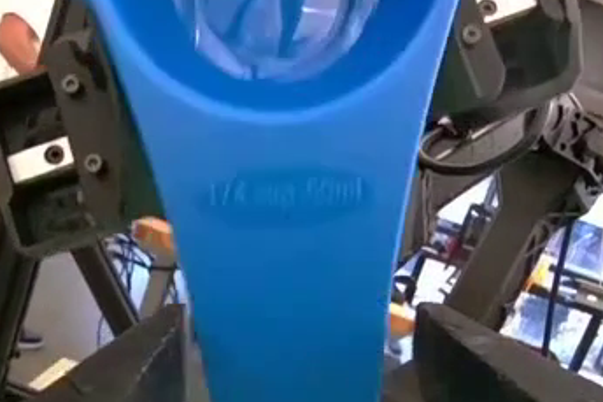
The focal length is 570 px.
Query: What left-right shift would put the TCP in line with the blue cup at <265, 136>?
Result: About 1.0 centimeters to the left, I think.
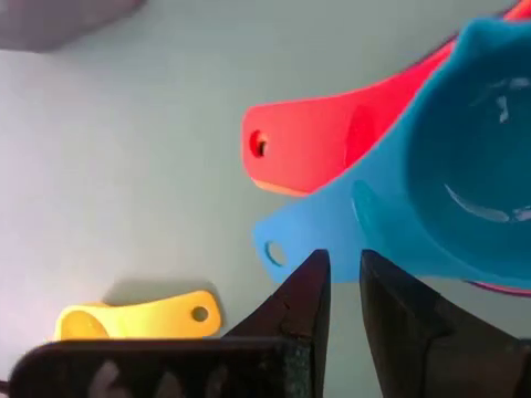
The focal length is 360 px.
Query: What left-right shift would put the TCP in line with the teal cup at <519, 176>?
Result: About 5.8 centimeters to the right, I think.
